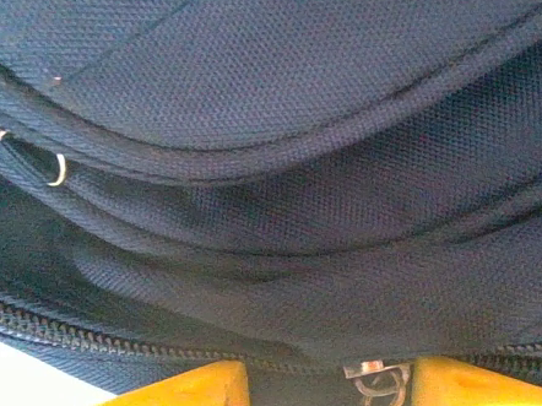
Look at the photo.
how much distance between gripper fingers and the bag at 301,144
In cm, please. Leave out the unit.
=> 4.9
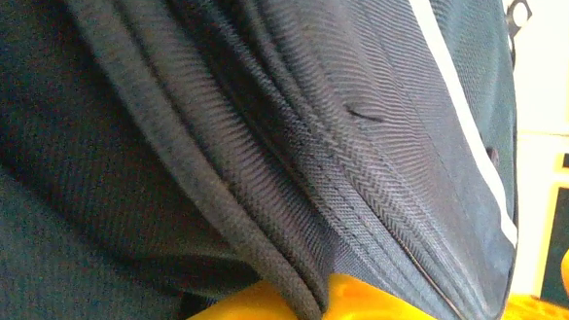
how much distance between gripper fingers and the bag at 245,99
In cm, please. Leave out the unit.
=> 5.2
